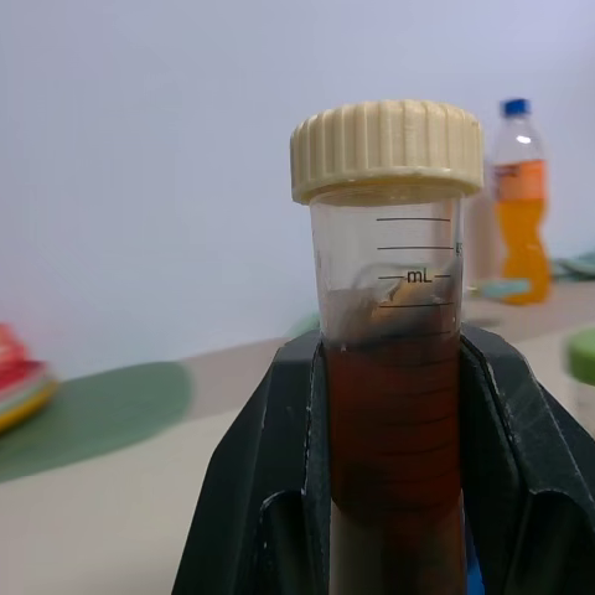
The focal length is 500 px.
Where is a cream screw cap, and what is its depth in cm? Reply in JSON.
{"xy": [372, 141], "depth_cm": 7.1}
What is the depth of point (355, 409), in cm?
8.1
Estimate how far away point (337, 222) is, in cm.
7.9
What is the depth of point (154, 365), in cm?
58.5
